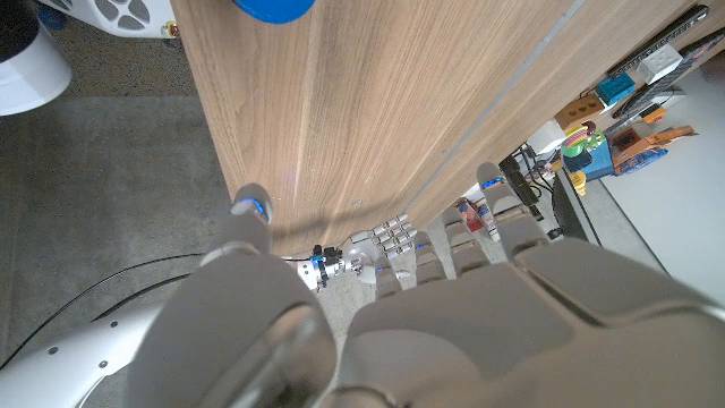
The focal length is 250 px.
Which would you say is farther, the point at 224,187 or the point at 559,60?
the point at 224,187

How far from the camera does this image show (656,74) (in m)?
0.641

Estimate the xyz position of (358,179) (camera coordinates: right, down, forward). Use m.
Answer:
(-0.011, -0.072, 0.531)

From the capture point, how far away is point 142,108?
3.529ft

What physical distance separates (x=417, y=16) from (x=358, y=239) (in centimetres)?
42.8

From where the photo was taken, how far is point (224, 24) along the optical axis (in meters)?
0.211

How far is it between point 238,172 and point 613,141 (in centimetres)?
216.7

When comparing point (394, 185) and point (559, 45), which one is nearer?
point (559, 45)

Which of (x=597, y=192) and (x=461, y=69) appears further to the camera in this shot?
(x=597, y=192)

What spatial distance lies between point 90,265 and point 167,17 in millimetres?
745

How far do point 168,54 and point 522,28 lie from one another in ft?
4.232

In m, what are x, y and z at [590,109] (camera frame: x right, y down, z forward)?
(0.642, -0.279, 0.710)

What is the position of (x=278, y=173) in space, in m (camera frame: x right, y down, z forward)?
(-0.140, -0.064, 0.411)

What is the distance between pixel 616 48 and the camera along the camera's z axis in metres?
0.460

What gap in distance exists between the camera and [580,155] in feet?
3.411

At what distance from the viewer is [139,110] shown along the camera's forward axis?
1069mm

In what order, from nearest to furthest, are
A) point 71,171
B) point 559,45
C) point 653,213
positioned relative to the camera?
point 559,45, point 71,171, point 653,213

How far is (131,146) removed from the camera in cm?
100.2

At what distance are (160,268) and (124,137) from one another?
53.3 cm

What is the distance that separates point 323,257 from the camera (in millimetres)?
553

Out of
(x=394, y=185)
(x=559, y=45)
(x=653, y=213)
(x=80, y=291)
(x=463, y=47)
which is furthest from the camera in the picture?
(x=653, y=213)

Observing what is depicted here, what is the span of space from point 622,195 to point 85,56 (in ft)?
10.068

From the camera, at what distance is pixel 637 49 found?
60.4 cm
